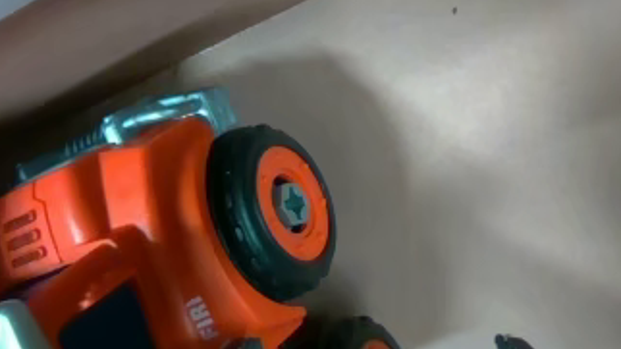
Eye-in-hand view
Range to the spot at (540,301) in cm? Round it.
Maybe 13 cm.

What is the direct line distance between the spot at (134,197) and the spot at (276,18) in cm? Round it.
About 5 cm, straight-line.

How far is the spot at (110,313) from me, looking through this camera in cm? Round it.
Approximately 10 cm.

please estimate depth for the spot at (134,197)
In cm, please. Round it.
11 cm, roughly.

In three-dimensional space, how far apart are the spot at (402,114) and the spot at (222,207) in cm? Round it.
Close to 5 cm.

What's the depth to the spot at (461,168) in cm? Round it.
It's 13 cm away.

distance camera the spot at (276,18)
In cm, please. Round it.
Depth: 14 cm.

